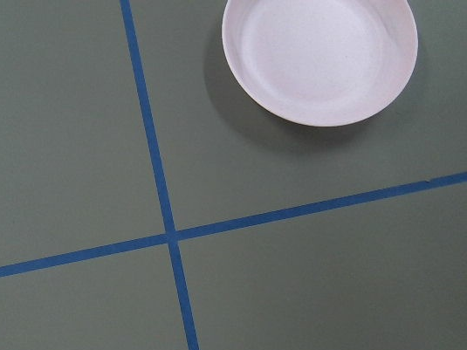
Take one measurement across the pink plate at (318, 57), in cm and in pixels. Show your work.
Real span ~ 18.9 cm
Edge pixels: (228, 63), (415, 63)
Span in pixels = 415 - 228 = 187 px
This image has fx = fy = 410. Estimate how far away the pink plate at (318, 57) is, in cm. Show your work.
Depth = focal length * real span / span in pixels = 410 * 18.9 / 187 = 41.4 cm
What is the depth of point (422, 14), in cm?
44.5
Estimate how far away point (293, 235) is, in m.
0.408
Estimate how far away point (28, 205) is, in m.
0.411
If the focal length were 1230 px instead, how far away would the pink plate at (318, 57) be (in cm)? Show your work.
Depth = focal length * real span / span in pixels = 1230 * 18.9 / 187 = 124.3 cm
